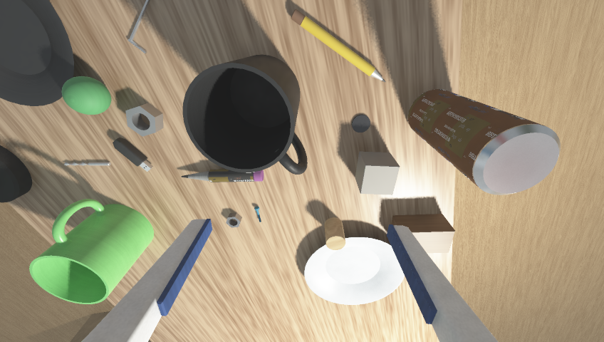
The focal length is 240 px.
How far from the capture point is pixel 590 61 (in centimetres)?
94.2

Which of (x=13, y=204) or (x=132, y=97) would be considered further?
(x=13, y=204)

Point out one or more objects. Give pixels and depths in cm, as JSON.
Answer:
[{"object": "marker", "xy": [226, 176], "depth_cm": 30.6}, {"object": "mug", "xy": [246, 115], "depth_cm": 27.9}, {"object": "block", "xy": [376, 173], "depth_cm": 27.2}, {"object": "pen", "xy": [335, 44], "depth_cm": 23.7}, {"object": "coin", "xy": [360, 123], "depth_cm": 28.2}, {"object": "cylinder", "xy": [334, 234], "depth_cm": 32.2}]

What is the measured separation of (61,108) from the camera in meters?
0.286

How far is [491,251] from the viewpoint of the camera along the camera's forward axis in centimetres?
143.7

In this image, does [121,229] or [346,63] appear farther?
[121,229]

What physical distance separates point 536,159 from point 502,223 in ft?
5.104

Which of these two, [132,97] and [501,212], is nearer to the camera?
[132,97]

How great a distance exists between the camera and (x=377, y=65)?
0.254 m

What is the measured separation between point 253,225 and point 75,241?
0.214 metres

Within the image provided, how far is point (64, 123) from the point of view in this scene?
0.969 ft

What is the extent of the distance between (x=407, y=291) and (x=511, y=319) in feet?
6.843

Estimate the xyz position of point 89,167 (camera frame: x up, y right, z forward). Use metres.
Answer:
(0.004, -0.289, 0.325)

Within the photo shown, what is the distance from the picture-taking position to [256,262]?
15.89 inches

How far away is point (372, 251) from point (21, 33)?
49.8 cm

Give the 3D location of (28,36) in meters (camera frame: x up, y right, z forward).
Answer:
(0.139, -0.283, 0.247)

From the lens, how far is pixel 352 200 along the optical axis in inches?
13.28

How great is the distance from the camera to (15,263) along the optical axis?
1622 mm
